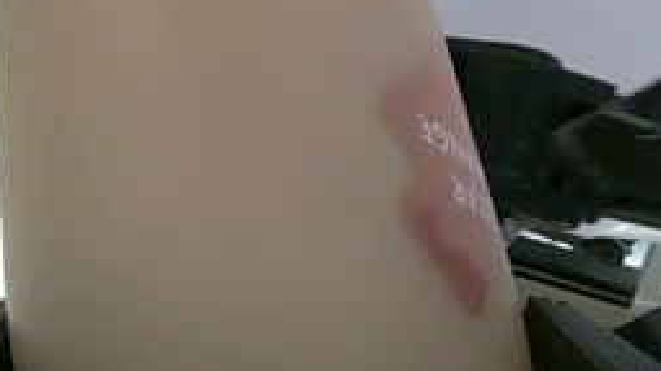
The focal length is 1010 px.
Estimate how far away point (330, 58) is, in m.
0.12
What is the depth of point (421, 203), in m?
0.12
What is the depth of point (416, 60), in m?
0.13
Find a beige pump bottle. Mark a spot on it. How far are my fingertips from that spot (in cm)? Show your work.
Where the fingertips would meet: at (294, 317), depth ~ 14.9 cm
Beige pump bottle: at (265, 330), depth ~ 10.1 cm
Forward = object depth - fingertip depth = 10.1 - 14.9 = -4.8 cm
Right of the fingertips ~ -0.2 cm
Down from the fingertips ~ -0.5 cm
Distance = sqrt(forward**2 + right**2 + down**2) = sqrt((-4.8)**2 + (-0.2)**2 + (-0.5)**2) = 4.8 cm
